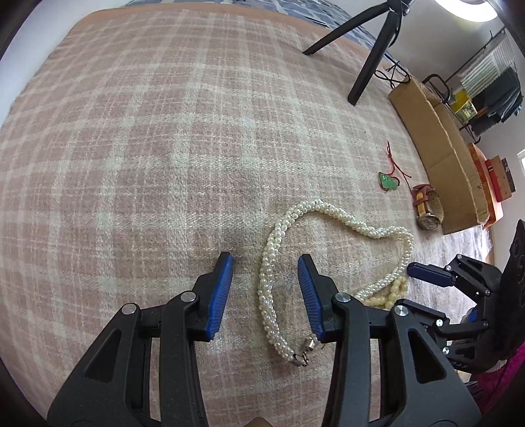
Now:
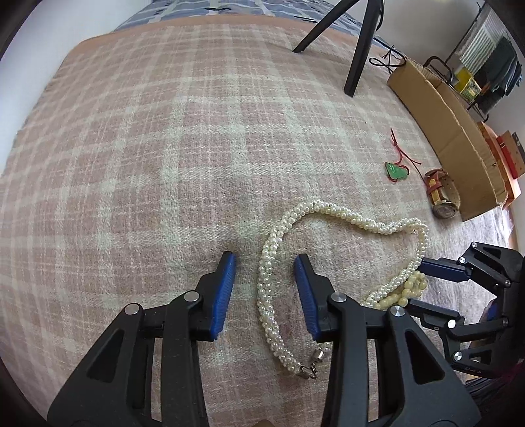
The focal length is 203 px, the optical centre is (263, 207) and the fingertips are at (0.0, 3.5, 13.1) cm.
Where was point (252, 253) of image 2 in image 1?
[256, 244]
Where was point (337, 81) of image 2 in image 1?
[342, 88]
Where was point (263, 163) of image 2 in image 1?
[271, 159]
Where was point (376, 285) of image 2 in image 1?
[363, 283]
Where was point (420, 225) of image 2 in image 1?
[406, 234]
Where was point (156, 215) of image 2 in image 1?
[163, 198]
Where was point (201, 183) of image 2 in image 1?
[211, 171]
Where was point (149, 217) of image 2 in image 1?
[156, 200]
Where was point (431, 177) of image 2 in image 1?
[419, 190]
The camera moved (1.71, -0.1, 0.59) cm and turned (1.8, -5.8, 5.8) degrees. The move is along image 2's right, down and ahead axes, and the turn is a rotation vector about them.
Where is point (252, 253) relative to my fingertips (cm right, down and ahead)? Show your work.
In image 1: (256, 244)
Lens distortion: small
Without the rotation = (256, 244) rotated by (-1.8, 5.8, -5.8) degrees = (281, 250)
Disparity in x = 281 − 252 = 29 px
Pixels from centre = 281 − 263 = 18 px
Depth = (focal length × move right − pixels from centre × move ahead) ÷ disparity = (203 × 1.71 − 18 × 0.59) ÷ 29 = (347.13 − 10.62) ÷ 29 = 336.51 ÷ 29 = 11.6 cm
Right of the camera = (x − centre x) × depth ÷ focal length = (252 − 263) × 11.6 ÷ 203 = -0.6 cm
Down from the camera = (y − centre y) × depth ÷ focal length = (253 − 207) × 11.6 ÷ 203 = 2.6 cm
Offset = (right, down, depth) − fingertips = (-0.6, 2.6, 11.6) − (0.0, 3.5, 13.1) = (-0.6, -0.9, -1.5) cm
If I closed now, would that point be between the fingertips? maybe
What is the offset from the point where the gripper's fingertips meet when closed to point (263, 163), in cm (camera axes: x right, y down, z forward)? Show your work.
In image 1: (271, 159)
Lens distortion: small
Without the rotation = (271, 159) rotated by (-1.8, 5.8, -5.8) degrees = (287, 164)
Disparity in x = 287 − 263 = 24 px
Pixels from centre = 287 − 263 = 24 px
Depth = (focal length × move right − pixels from centre × move ahead) ÷ disparity = (203 × 1.71 − 24 × 0.59) ÷ 24 = (347.13 − 14.16) ÷ 24 = 332.97 ÷ 24 = 13.9 cm
Right of the camera = (x − centre x) × depth ÷ focal length = (263 − 263) × 13.9 ÷ 203 = 0.0 cm
Down from the camera = (y − centre y) × depth ÷ focal length = (163 − 207) × 13.9 ÷ 203 = -3.0 cm
Offset = (right, down, depth) − fingertips = (0.0, -3.0, 13.9) − (0.0, 3.5, 13.1) = (0.0, -6.5, 0.8) cm
If I closed now, would that point be between the fingertips? no
